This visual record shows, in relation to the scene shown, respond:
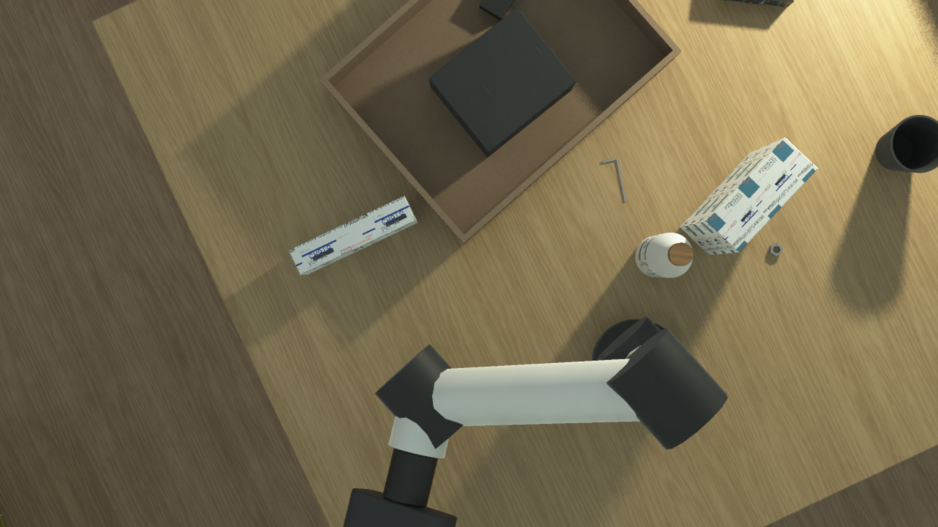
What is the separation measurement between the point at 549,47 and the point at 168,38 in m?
0.545

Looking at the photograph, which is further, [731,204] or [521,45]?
[521,45]

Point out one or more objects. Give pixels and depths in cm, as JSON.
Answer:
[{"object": "bottle", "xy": [664, 255], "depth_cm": 177.1}]

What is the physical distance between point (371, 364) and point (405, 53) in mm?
446

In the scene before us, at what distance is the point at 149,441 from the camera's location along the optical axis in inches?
105.05

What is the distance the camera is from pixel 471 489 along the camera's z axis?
1.956m

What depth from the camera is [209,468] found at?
2668 millimetres

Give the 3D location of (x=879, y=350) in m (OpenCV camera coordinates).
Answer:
(0.586, 0.125, 1.958)

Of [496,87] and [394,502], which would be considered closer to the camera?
[394,502]

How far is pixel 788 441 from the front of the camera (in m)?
1.957

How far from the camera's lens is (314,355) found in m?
1.957

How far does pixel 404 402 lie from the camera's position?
1.733 m

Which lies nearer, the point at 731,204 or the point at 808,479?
the point at 731,204

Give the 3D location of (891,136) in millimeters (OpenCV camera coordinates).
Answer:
(570, -172, 1852)

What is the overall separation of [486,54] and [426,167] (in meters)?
0.193

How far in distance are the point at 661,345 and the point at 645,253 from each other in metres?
0.306

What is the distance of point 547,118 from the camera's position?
1.958 m

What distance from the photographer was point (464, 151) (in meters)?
1.957
